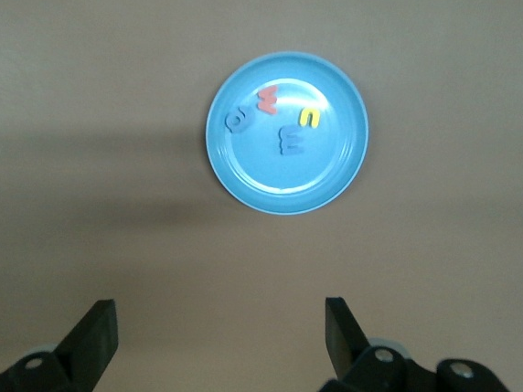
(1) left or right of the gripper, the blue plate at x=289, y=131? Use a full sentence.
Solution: Relative to the end effector, the blue plate at x=289, y=131 falls on the right.
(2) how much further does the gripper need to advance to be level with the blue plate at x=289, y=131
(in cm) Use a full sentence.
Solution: The blue plate at x=289, y=131 lies ahead of the gripper tips, along the gripper axis, by 28.9 cm.
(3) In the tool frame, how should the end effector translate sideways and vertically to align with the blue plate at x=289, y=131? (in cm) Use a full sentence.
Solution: The sideways and vertical offset from the gripper's axis to the blue plate at x=289, y=131 is 6.9 cm right and 8.0 cm up.
